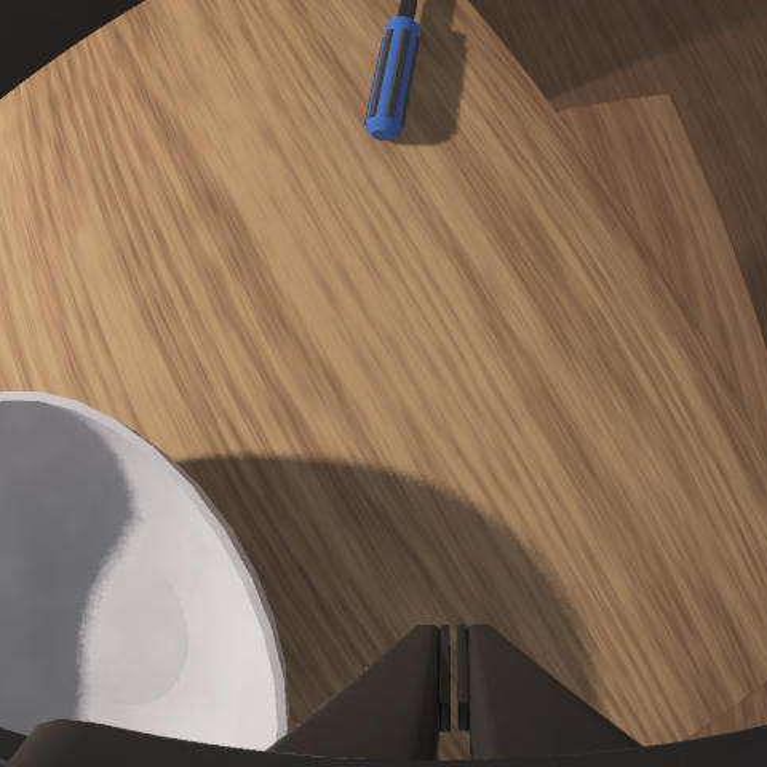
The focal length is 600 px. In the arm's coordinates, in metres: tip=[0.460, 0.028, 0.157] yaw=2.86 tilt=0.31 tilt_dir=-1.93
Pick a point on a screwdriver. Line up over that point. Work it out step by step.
Screwdriver: pixel (393, 75)
Spot straight below the gripper: (444, 538)
Offset right in the image ≈ -0.018 m
Offset up in the image ≈ 0.181 m
Image right, in the arm's axes = (cos(yaw), sin(yaw)) = (cos(2.86), sin(2.86)) = (-0.961, 0.278)
Image up, in the arm's axes = (-sin(yaw), cos(yaw)) = (-0.278, -0.961)
Move = offset right · image right + offset up · image up = -0.018 · (-0.961, 0.278) + 0.181 · (-0.278, -0.961) = (-0.033, -0.179) m
New position = tip + move = (0.460, 0.028) + (-0.033, -0.179) = (0.427, -0.151) m
Length of the move = √((-0.033)² + (-0.179)²) = 0.182 m
Lined up to begin with (within 0.02 m)? 0.182 ≥ 0.02, so no
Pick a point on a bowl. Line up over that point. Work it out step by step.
Bowl: pixel (67, 584)
Spot straight below the gripper: (444, 538)
Offset right in the image ≈ -0.157 m
Offset up in the image ≈ -0.025 m
Image right, in the arm's axes = (cos(yaw), sin(yaw)) = (cos(2.86), sin(2.86)) = (-0.961, 0.278)
Image up, in the arm's axes = (-sin(yaw), cos(yaw)) = (-0.278, -0.961)
Move = offset right · image right + offset up · image up = -0.157 · (-0.961, 0.278) + (-0.025) · (-0.278, -0.961) = (0.158, -0.020) m
New position = tip + move = (0.460, 0.028) + (0.158, -0.020) = (0.618, 0.008) m
Length of the move = √(0.158² + (-0.020)²) = 0.159 m
Lined up to begin with (within 0.02 m)? 0.159 ≥ 0.02, so no
